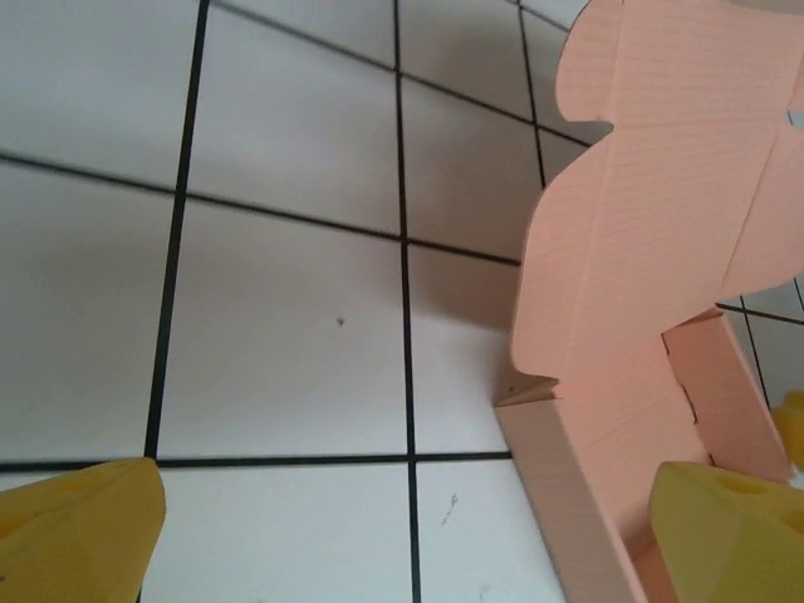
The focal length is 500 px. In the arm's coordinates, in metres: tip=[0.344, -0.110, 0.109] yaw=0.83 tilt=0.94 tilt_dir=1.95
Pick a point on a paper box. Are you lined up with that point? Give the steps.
Paper box: at (676, 216)
Going straight down, the gripper lands at: (259, 485)
Gap right in the picture: about 0.138 m
Gap up in the picture: about 0.104 m
Picture right, in the arm's axes = (cos(yaw), sin(yaw)) = (cos(0.83), sin(0.83)) = (0.675, 0.738)
Picture up, in the arm's axes = (-sin(yaw), cos(yaw)) = (-0.738, 0.675)
Move = gap right * picture right + gap up * picture up = 0.138 * (0.675, 0.738) + 0.104 * (-0.738, 0.675) = (0.016, 0.172) m
New position = tip + move = (0.344, -0.110) + (0.016, 0.172) = (0.360, 0.062) m
Distance to move = sqrt(0.016^2 + 0.172^2) = 0.173 m
Lined up (within 0.02 m)? 0.173 >= 0.02, so no
